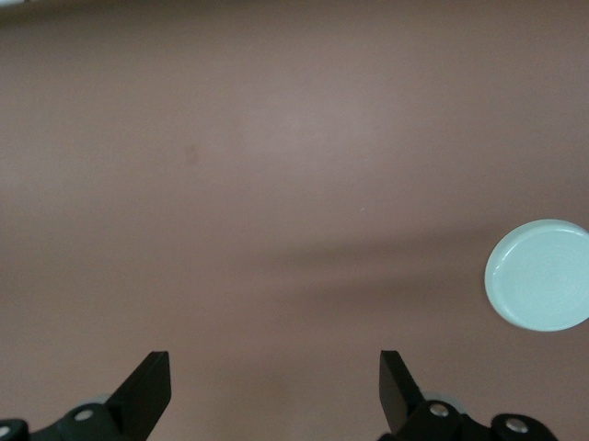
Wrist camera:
The surface at x=300, y=330 is at a depth of 61.3 cm.
The surface at x=306, y=23 is at a depth of 53.8 cm.
Measured from the camera, the green plate @ x=539, y=275 is 54.9 cm away.
The green plate @ x=539, y=275 and the surface at x=306, y=23 are 52.9 cm apart.
The distance from the camera to the surface at x=566, y=212 is 53.9 cm.
